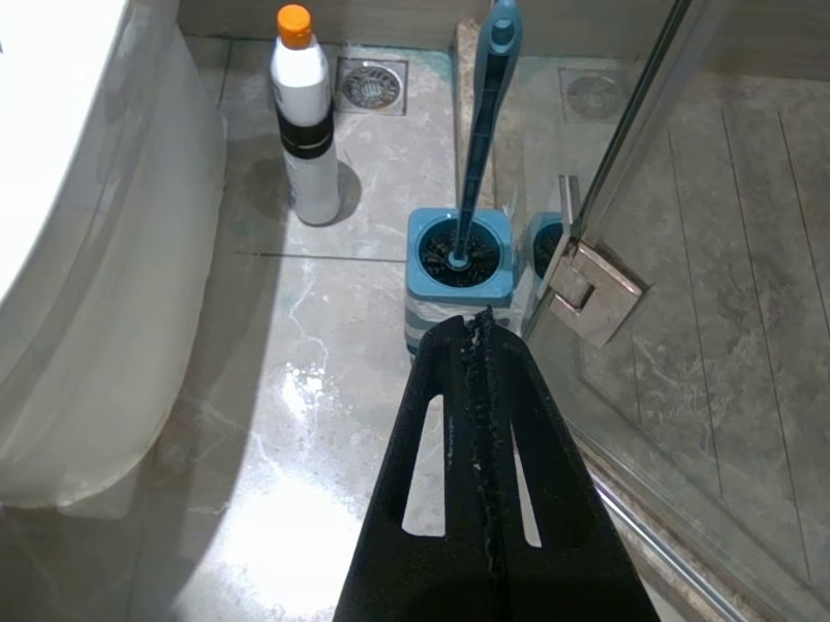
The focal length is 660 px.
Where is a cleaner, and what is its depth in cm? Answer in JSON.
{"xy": [299, 68], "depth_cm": 64.7}
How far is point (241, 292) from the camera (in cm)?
79.9
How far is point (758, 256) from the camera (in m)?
0.379
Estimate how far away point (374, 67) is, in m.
0.954
